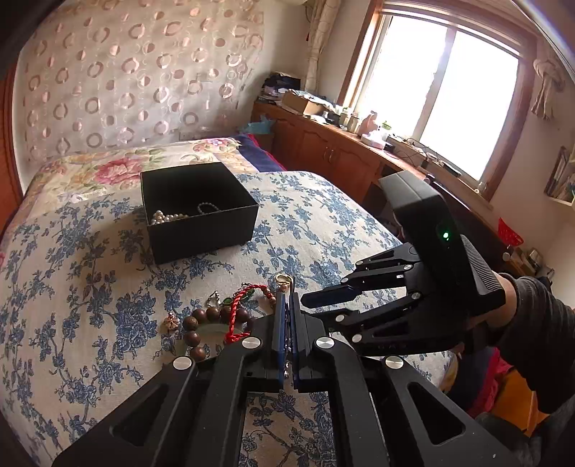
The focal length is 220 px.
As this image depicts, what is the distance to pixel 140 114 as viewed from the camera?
1.347 m

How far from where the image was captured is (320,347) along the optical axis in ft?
0.246

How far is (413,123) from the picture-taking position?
53.89 inches

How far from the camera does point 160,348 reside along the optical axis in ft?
0.509

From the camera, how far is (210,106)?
1.699 m

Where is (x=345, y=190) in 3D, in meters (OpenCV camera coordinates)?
(0.409, -0.383, 1.488)

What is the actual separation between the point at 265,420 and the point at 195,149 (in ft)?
4.423

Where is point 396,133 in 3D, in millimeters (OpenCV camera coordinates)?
(912, -922, 1510)

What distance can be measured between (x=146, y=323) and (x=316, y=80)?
2.341 meters

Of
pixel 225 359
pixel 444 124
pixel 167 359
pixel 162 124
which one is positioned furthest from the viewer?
pixel 162 124

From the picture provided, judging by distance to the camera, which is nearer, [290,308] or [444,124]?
[290,308]

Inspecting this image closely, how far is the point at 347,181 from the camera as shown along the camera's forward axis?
57.17 inches

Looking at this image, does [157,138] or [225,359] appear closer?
[225,359]

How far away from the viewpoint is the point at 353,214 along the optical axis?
423 mm

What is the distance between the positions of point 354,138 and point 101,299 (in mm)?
1612

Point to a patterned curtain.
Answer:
(126, 72)

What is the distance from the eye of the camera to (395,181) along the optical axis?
0.138m

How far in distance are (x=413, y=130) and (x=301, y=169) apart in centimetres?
100.0

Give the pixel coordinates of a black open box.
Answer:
[200, 210]
